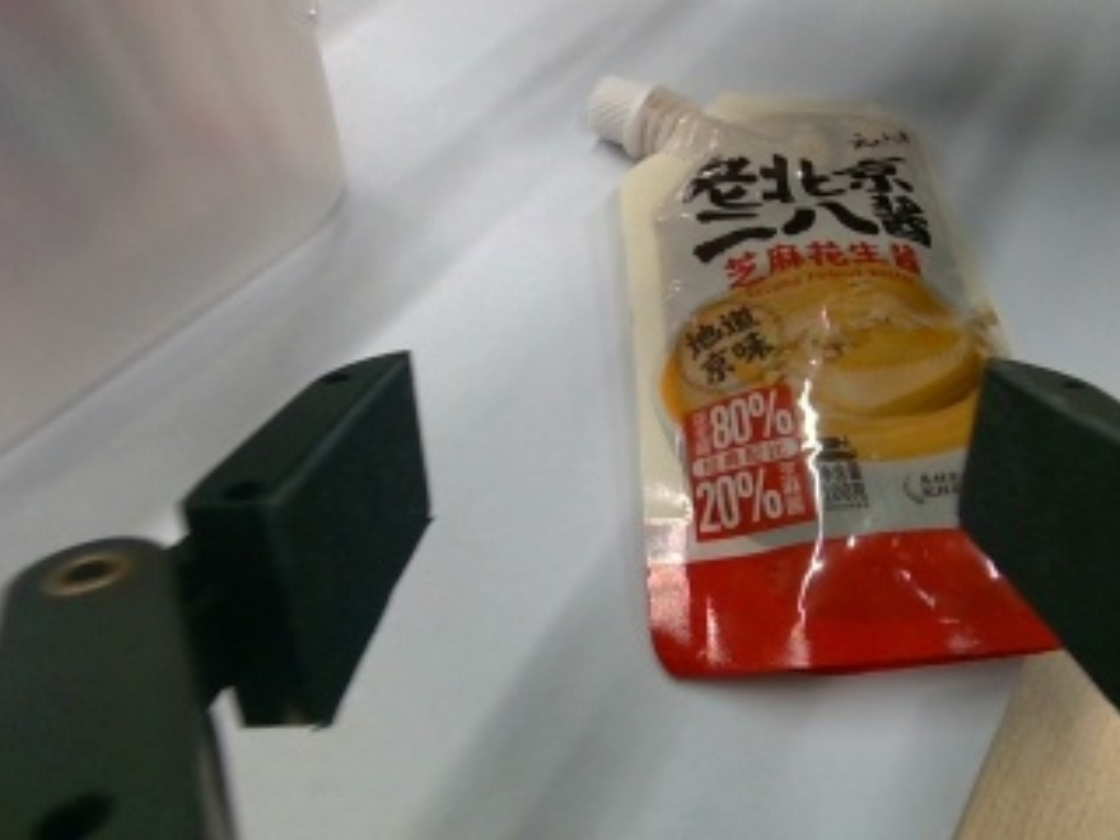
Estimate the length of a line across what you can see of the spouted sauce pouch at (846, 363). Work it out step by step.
True size ≈ 8.2 cm
Edge pixels: (639, 387), (997, 346)
Size in pixels = √((997 − 639)² + (387 − 346)²) = 360 px
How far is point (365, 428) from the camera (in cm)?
8.7
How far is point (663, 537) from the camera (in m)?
0.15
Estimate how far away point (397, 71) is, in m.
0.24
